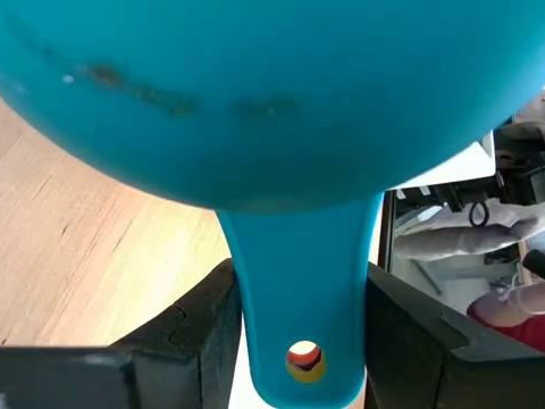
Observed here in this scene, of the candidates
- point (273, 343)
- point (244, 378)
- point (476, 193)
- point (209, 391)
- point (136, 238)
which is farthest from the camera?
point (476, 193)

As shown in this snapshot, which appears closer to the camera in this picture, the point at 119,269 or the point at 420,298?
the point at 420,298

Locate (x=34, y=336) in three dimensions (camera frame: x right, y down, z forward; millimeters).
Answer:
(-91, 51, 136)

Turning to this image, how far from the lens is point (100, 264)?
163 mm

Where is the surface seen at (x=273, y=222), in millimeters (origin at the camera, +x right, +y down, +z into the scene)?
(0, 4, 73)

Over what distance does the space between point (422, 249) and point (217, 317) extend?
4.422ft

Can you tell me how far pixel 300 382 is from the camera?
0.092 meters

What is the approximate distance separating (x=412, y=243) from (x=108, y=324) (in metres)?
1.299

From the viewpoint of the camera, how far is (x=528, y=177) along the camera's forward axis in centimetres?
62.0

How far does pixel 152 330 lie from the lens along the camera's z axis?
0.063 metres

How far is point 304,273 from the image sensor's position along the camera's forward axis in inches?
3.11

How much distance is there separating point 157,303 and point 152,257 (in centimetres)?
2.3

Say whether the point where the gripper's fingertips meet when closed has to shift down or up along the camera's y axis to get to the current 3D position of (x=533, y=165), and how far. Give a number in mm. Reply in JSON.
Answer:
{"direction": "up", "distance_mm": 86}

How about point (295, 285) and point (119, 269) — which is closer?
point (295, 285)

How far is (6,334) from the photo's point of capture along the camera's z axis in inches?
5.08

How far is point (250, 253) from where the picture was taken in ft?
0.253

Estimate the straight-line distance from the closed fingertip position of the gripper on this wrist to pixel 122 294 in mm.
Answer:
99

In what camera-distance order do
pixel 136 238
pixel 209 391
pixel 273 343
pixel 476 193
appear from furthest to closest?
pixel 476 193, pixel 136 238, pixel 273 343, pixel 209 391

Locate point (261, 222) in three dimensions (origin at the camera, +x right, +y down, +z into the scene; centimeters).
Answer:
(-0.2, 0.4, 7.3)

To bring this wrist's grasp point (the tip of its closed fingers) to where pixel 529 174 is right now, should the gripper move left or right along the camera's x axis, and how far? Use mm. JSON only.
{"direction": "right", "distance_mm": 419}

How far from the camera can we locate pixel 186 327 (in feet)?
0.211

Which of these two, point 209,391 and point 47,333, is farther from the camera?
point 47,333

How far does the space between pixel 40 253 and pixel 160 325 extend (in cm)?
10.7

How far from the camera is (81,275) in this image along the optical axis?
15.5cm

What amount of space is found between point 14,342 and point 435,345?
0.143 meters

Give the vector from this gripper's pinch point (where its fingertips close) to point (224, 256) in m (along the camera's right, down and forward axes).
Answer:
(-0.037, 0.012, 0.117)

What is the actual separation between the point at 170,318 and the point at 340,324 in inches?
1.55
